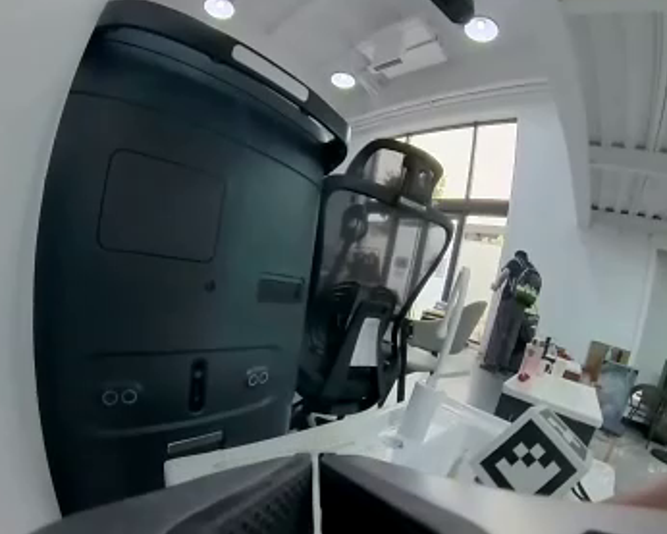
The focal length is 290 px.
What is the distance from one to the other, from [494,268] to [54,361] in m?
5.111

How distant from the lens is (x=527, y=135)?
4.087 metres

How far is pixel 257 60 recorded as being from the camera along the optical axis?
329 mm

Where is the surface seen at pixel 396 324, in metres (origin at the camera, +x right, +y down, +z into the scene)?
(0.219, 0.197, 0.989)

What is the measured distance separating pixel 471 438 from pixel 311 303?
55.6cm

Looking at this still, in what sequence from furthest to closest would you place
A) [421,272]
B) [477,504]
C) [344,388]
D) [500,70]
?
1. [500,70]
2. [421,272]
3. [344,388]
4. [477,504]

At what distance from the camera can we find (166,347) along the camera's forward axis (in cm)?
34.1

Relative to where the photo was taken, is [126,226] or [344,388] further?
[344,388]

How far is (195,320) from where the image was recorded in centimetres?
37.1

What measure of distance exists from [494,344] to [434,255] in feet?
10.422

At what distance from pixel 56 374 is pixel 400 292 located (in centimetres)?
87.7

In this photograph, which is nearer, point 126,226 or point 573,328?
point 126,226

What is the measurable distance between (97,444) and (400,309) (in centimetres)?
88.3

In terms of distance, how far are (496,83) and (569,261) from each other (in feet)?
9.406

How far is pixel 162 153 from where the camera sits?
0.318 metres

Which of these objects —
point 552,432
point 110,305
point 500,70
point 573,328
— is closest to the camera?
point 552,432

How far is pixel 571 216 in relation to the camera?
3.602 m

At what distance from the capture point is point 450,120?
16.173 ft

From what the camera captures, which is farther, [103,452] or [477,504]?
[103,452]

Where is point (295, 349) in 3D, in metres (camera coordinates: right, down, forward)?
(-0.074, 0.165, 0.559)

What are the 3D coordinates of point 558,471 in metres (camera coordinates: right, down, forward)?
(0.164, 0.136, 0.149)

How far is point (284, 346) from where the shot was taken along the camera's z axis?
1.714ft

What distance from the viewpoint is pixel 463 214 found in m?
4.882
